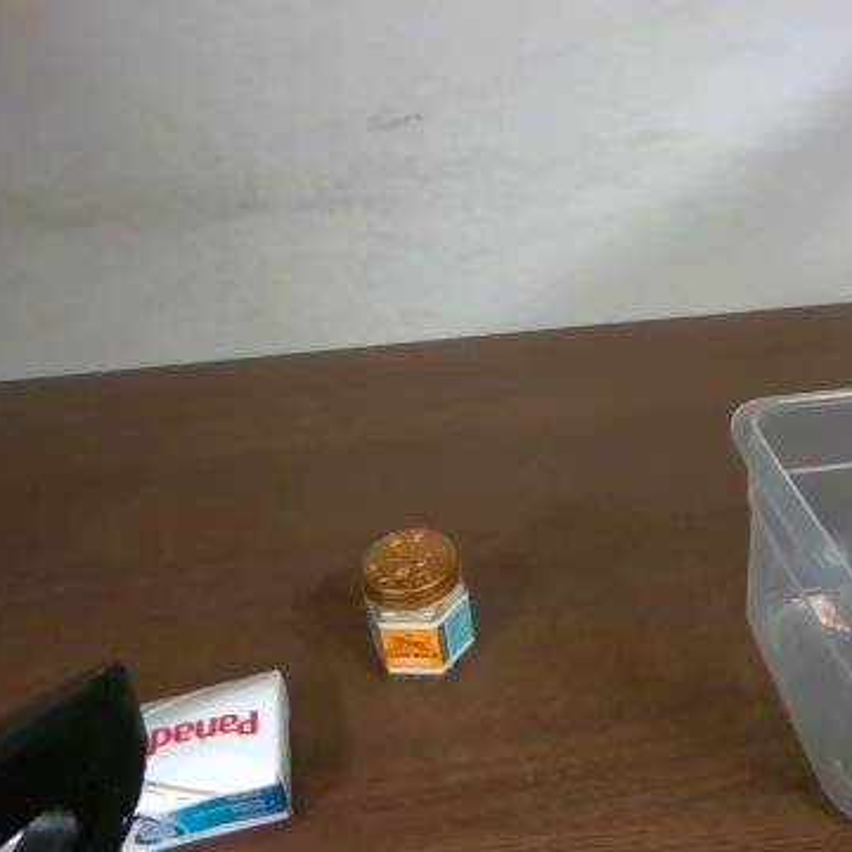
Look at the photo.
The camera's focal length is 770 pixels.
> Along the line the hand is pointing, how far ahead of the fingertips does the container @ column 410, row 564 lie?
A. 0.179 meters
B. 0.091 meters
A. 0.179 meters
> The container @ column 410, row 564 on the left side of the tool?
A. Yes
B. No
A. Yes
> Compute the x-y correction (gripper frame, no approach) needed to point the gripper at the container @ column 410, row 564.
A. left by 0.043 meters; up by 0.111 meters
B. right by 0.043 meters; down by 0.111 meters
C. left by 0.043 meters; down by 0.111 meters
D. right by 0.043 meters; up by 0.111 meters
C. left by 0.043 meters; down by 0.111 meters
